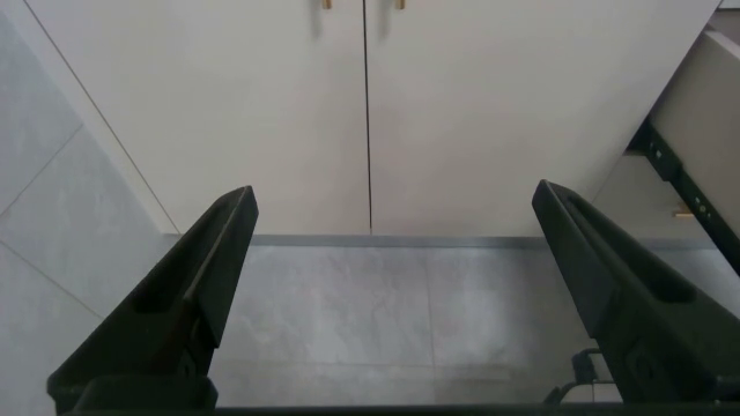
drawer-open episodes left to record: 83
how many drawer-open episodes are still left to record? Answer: There are 83 episodes left to record.
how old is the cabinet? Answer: Can't tell from the photo.
Is point (421, 221) set back farther from the camera than point (98, 39)? Reply YES or NO. Answer: YES.
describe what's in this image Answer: A wrist or gripper camera view of two black gripper fingers in front of pale cabinet doors, with grey tiles below and an open drawer on the right.
Point (458, 282) and the cabinet doors at (464, 104): distance? Measure in centimeters. Answer in a sentence. Answer: The real-world distance between point (458, 282) and the cabinet doors at (464, 104) is approximately 40.4 centimeters.
